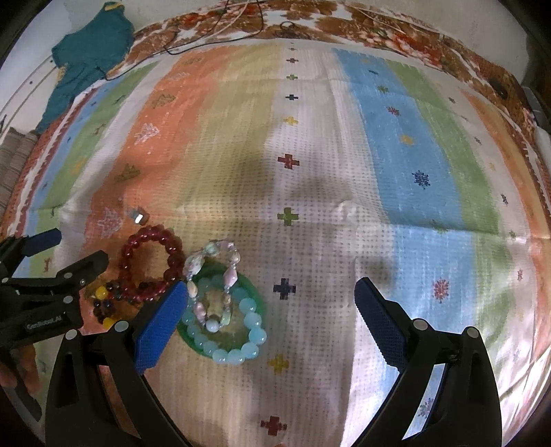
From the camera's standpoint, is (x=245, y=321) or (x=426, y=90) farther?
(x=426, y=90)

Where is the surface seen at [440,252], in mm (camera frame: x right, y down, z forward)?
(150, 25, 148)

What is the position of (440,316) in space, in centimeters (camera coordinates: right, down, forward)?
(14.5, 8.0, 12.9)

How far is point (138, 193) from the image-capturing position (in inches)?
7.28

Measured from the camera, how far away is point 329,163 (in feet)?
0.615

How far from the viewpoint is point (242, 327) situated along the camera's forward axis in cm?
14.1

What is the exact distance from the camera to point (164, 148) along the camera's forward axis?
0.692 ft

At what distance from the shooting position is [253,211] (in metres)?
0.171

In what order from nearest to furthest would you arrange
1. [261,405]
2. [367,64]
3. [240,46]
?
[261,405] → [367,64] → [240,46]

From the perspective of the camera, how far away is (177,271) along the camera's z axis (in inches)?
6.03

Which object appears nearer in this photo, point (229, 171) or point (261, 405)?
point (261, 405)

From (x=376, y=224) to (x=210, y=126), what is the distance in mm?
201

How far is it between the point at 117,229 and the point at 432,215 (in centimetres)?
31.6

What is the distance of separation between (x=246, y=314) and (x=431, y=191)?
0.685 feet

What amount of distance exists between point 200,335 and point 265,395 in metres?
0.067

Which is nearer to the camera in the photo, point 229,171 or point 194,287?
point 194,287

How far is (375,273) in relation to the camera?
146 millimetres

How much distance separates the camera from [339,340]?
0.428 ft

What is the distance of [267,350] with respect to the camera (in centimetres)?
13.2

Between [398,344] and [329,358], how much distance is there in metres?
0.081

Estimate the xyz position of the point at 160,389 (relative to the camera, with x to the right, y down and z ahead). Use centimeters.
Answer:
(-9.6, 13.9, 11.8)

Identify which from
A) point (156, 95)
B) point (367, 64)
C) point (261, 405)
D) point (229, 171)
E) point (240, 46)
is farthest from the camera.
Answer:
point (240, 46)

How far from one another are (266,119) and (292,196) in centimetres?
10.6
